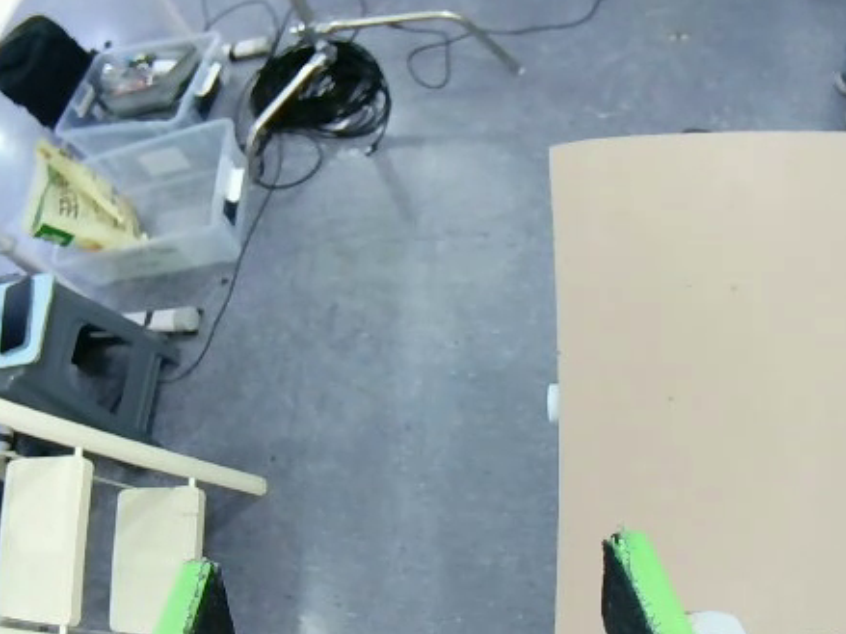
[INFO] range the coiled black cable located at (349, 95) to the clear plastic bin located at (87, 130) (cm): 81.8
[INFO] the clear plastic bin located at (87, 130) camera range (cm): 192.1
